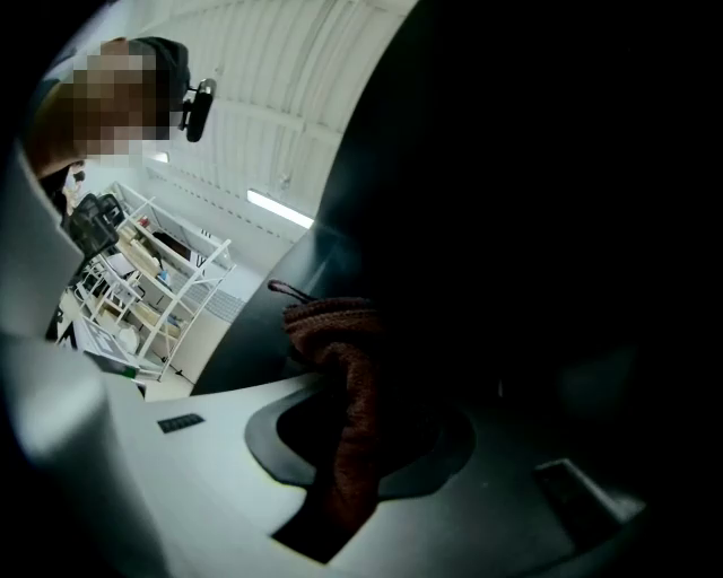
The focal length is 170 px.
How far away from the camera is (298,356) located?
127 mm

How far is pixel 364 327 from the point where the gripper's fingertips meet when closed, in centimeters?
3.1

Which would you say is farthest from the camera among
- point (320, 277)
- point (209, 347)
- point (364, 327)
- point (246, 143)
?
point (209, 347)

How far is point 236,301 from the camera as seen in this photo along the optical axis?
2859 millimetres

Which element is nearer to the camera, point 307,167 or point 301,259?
point 301,259

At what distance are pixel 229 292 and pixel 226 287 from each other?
0.474ft

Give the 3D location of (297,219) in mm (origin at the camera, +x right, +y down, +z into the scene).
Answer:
(-809, -842, 1992)

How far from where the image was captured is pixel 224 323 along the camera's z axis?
257.8cm

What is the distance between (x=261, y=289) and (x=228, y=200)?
12.005 feet

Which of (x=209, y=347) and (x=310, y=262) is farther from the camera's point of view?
(x=209, y=347)

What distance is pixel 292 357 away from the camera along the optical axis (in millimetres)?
126

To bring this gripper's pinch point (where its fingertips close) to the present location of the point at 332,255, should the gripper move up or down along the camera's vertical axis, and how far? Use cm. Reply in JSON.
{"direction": "up", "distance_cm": 8.5}

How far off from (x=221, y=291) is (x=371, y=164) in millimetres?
3870

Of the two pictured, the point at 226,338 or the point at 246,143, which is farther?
the point at 246,143

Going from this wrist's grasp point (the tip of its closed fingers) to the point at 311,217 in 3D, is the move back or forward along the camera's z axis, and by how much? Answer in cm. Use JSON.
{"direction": "forward", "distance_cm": 186.1}

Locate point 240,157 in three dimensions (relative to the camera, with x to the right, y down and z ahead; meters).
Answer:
(-1.776, -1.882, 1.809)

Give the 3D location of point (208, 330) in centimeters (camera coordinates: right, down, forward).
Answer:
(-274.1, 78.5, 238.7)

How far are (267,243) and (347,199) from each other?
3.330 m

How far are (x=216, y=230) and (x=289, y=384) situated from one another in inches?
157.54

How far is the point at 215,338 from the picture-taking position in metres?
2.389

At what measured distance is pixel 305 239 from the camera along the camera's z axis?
0.578 feet

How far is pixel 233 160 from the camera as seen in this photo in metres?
1.860

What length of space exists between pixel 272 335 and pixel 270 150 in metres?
2.650

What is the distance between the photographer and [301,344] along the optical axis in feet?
0.330

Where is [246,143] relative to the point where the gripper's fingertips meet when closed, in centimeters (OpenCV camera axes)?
(-156.2, -199.8, 154.0)

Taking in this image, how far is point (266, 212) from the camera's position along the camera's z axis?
2.522 metres

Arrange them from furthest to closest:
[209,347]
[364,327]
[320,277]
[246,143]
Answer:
1. [209,347]
2. [246,143]
3. [320,277]
4. [364,327]
